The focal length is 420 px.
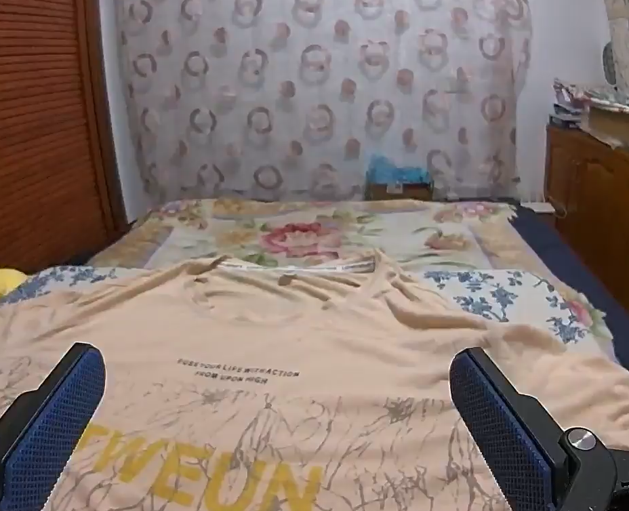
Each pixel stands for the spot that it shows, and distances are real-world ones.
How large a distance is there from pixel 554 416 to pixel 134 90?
2410mm

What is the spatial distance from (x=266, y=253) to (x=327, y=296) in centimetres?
79.6

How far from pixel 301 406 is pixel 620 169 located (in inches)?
66.10

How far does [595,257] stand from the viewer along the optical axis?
1582 millimetres

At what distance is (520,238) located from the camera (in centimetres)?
120.7

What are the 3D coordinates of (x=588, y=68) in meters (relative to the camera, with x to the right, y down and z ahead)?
(1.591, -1.009, 1.824)

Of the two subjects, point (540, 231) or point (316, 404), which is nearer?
point (316, 404)

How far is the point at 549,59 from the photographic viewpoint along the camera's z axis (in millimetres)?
1842

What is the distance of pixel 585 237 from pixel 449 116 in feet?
3.04

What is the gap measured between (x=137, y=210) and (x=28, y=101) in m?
1.51

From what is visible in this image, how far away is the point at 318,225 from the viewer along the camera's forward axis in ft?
4.61

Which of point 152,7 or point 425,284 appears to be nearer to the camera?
point 425,284

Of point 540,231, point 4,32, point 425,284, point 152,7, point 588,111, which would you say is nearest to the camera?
point 425,284

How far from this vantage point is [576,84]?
72.68 inches

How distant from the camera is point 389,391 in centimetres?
30.2

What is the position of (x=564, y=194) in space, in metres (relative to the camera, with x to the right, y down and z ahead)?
(1.314, -0.293, 1.882)

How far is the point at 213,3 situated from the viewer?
1863mm

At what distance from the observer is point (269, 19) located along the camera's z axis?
1.89 meters

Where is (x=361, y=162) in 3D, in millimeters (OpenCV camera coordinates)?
(253, -486, 2169)

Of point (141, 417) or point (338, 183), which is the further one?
point (338, 183)

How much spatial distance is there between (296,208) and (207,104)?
96.2 centimetres

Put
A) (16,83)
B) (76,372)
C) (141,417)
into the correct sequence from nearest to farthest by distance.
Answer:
(76,372) → (141,417) → (16,83)

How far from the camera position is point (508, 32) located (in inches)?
70.13
